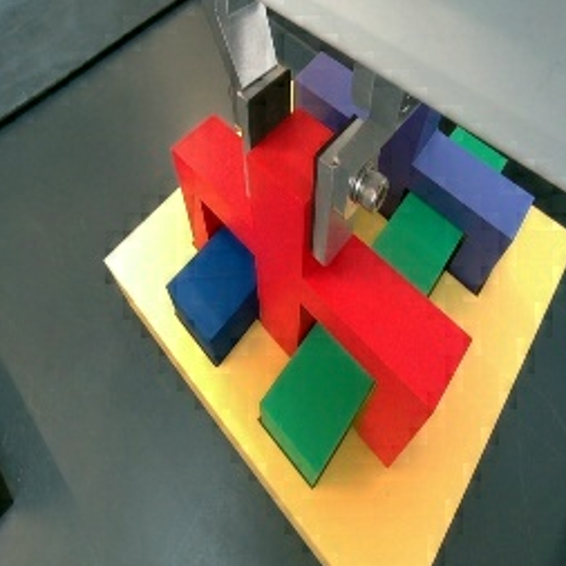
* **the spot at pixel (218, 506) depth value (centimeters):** 22.4
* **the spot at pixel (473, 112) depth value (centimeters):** 6.6
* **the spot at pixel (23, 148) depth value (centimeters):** 34.4
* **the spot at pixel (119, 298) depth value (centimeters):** 28.1
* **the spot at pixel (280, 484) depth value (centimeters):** 18.0
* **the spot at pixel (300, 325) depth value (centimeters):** 17.9
